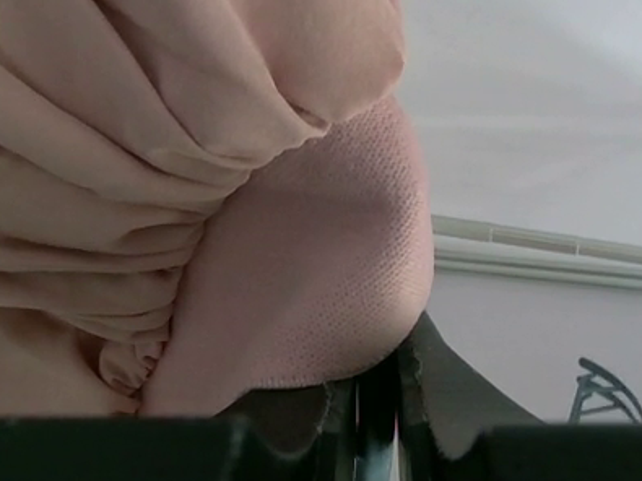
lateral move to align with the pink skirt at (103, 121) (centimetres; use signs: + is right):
-5.2
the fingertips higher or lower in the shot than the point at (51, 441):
higher
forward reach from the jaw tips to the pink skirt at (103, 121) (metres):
0.010
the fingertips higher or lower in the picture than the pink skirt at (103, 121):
lower
